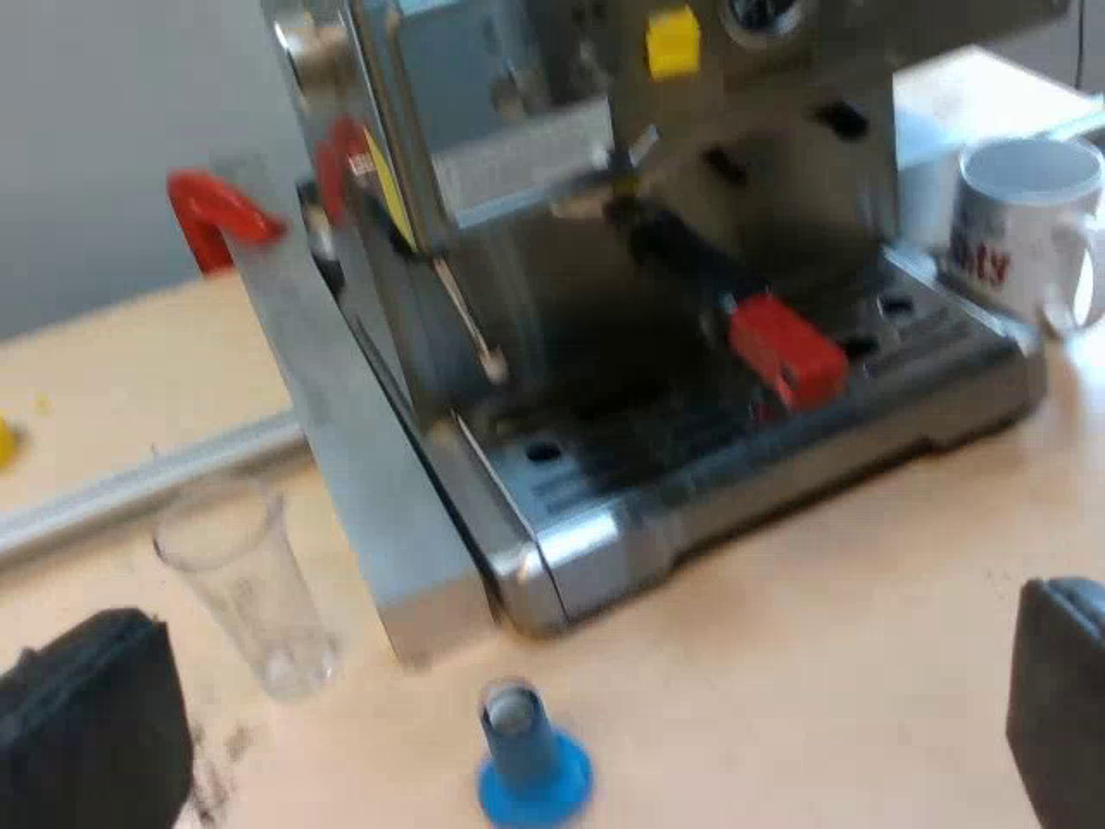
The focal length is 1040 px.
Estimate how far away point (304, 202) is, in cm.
73.1
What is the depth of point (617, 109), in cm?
38.4
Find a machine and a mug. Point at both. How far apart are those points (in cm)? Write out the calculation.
Machine: at (565, 185), depth ≈ 39.4 cm
Mug: at (1026, 228), depth ≈ 59.4 cm
Gap in the image plane ≈ 26.0 cm
Depth gap = 59.4 - 39.4 = 20.0 cm
Distance = √(gap in the image plane² + depth gap²) = √(26.0² + 20.0²) = 32.8 cm
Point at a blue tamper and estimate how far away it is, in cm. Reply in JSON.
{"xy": [536, 776], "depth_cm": 43.2}
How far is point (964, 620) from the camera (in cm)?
49.2
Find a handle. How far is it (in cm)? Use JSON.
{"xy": [1079, 228], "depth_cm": 58.5}
